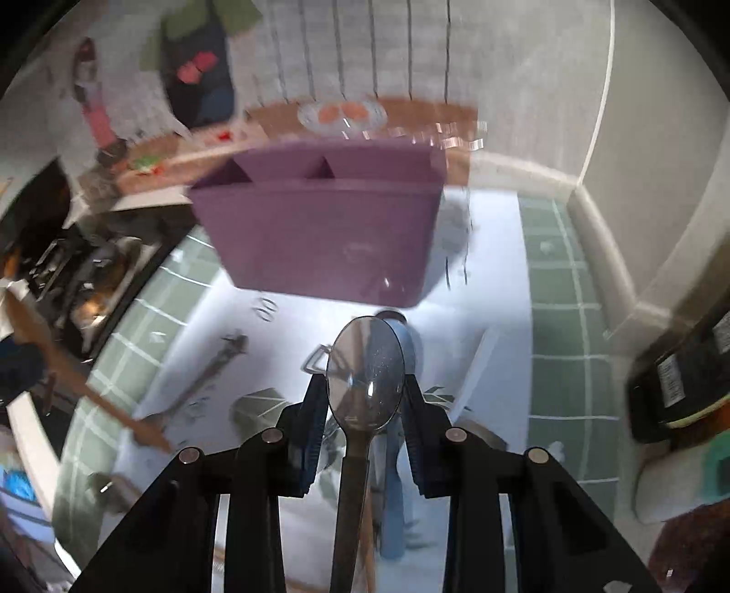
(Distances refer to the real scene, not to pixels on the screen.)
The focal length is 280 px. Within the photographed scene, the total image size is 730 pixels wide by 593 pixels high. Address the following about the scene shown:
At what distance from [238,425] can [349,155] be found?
8.61 inches

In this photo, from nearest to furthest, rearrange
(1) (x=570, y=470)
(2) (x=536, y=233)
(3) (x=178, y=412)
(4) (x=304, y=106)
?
1. (1) (x=570, y=470)
2. (3) (x=178, y=412)
3. (2) (x=536, y=233)
4. (4) (x=304, y=106)

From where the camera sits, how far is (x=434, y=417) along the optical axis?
89 millimetres

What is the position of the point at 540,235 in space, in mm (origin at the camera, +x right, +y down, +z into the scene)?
(184, -78, 245)

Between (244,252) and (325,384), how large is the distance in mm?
141

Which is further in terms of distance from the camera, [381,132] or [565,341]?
[381,132]

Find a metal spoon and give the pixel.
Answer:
(365, 388)

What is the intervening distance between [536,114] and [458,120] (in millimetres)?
95

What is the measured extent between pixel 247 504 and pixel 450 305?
7.96 inches

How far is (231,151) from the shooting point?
356 mm

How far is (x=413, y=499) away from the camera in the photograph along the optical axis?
5.51 inches

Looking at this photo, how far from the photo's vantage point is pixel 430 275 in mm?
241

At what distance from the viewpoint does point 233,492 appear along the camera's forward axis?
53 millimetres

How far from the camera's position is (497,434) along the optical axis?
0.158m

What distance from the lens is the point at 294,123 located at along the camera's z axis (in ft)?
1.012

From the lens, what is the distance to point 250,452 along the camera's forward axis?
0.068 m

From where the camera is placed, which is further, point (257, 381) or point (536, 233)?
point (536, 233)

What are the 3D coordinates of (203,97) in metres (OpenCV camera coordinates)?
(-0.244, -0.322, 0.282)
